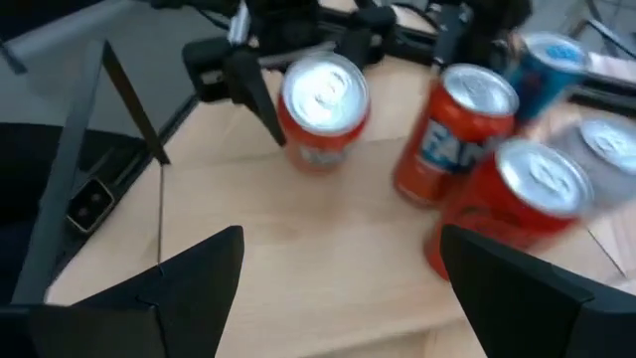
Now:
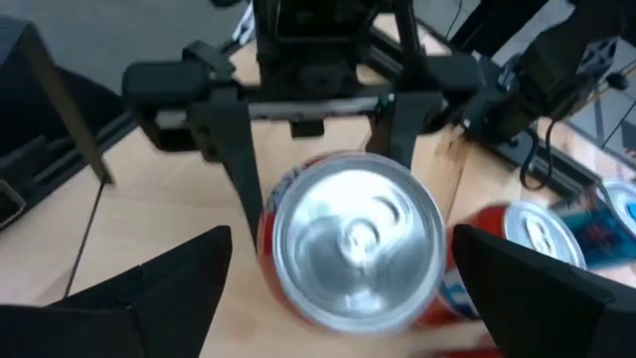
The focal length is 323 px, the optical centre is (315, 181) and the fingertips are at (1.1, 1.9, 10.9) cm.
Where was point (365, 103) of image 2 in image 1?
[328, 46]
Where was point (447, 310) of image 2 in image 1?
[438, 174]
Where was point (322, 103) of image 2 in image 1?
[301, 50]
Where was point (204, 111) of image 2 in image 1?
[230, 61]
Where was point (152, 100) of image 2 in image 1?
[200, 61]
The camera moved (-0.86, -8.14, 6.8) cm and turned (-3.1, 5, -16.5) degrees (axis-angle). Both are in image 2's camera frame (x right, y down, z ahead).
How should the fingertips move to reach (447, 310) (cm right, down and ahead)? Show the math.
In image 1: (438, 174)
Lens distortion: small
Without the rotation = (438, 174) rotated by (3.1, -5, 16.5) degrees = (407, 187)
Shift in y = 187 - 310 = -123 px
Pixels from centre = 187 - 181 = 6 px
Depth = (focal length * move down - pixels from centre * move ahead) / shift = (323 * (-8.14) - 6 * 6.8) / (-123) = (-2629.22 - 40.8) / (-123) = -2670.02 / (-123) = 21.7 cm
Right of the camera ≈ 9.0 cm
Down from the camera ≈ 8.8 cm
From the fingertips = (right, down, depth) - fingertips = (9.0, 8.8, 21.7) - (1.1, 1.9, 10.9) = (7.9, 6.9, 10.8) cm
Is that point where the fingertips would close? no
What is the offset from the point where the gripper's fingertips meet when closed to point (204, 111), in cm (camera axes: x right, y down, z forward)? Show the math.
In image 1: (230, 61)
Lens distortion: small
Without the rotation = (230, 61) rotated by (3.1, -5, 16.5) degrees = (239, 13)
Shift in y = 13 - 111 = -98 px
Pixels from centre = 13 - 181 = -168 px
Depth = (focal length * move down - pixels from centre * move ahead) / shift = (323 * (-8.14) - (-168) * 6.8) / (-98) = (-2629.22 - (-1142.4)) / (-98) = -1486.82 / (-98) = 15.2 cm
Right of the camera = (x - centre x) * depth / focal length = (204 - 315) * 15.2 / 323 = -5.2 cm
Down from the camera = (y - centre y) * depth / focal length = (111 - 181) * 15.2 / 323 = -3.3 cm
From the fingertips = (right, down, depth) - fingertips = (-5.2, -3.3, 15.2) - (1.1, 1.9, 10.9) = (-6.3, -5.2, 4.3) cm
Is that point where the fingertips would close? no
